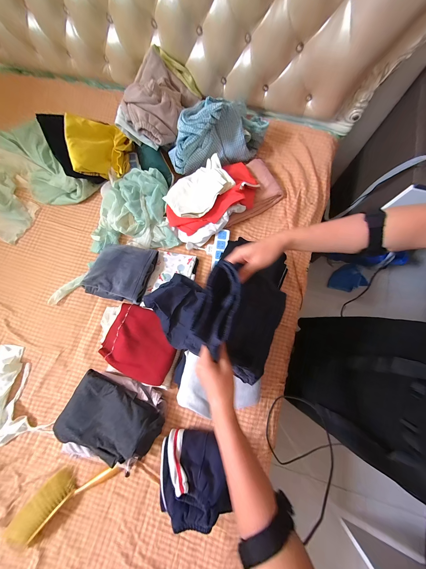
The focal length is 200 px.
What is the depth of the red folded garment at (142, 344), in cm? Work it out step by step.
Edge pixels: (108, 329), (174, 360)
Physical size across the view ≈ 25.4 cm
Apparent size = sqrt((174 - 108)^2 + (360 - 329)^2) = 73 px
Distance = focal length * physical size / apparent size = 200 * 25.4 / 73 = 69.6 cm
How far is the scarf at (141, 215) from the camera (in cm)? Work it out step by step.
Edge pixels: (92, 243), (180, 243)
Physical size across the view ≈ 36.0 cm
Apparent size = 180 - 92 = 88 px
Distance = focal length * physical size / apparent size = 200 * 36.0 / 88 = 81.8 cm
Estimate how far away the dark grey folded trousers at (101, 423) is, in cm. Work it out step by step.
Edge pixels: (70, 398), (150, 448)
Physical size across the view ≈ 29.8 cm
Apparent size = sqrt((150 - 70)^2 + (448 - 398)^2) = 94 px
Distance = focal length * physical size / apparent size = 200 * 29.8 / 94 = 63.4 cm
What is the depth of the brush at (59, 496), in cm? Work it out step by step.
Edge pixels: (13, 547), (116, 466)
Physical size across the view ≈ 40.6 cm
Apparent size = sqrt((116 - 13)^2 + (547 - 466)^2) = 131 px
Distance = focal length * physical size / apparent size = 200 * 40.6 / 131 = 62.0 cm
